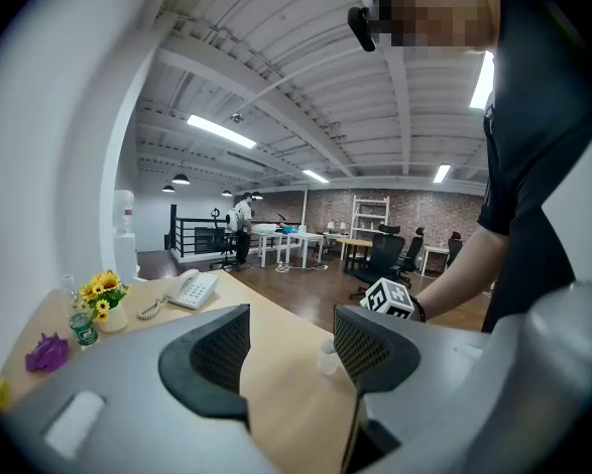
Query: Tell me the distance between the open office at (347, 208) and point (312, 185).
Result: 1.55 m
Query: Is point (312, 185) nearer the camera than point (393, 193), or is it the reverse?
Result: point (393, 193)
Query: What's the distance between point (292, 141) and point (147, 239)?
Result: 5.38 m
